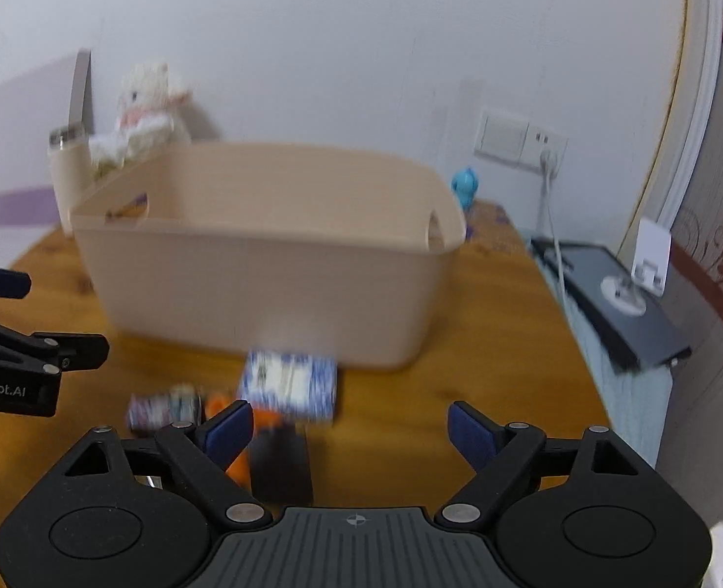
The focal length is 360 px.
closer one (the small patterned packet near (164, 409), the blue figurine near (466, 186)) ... small patterned packet
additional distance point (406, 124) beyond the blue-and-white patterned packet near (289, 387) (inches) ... 14
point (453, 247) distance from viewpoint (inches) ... 8
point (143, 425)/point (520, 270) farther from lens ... point (520, 270)
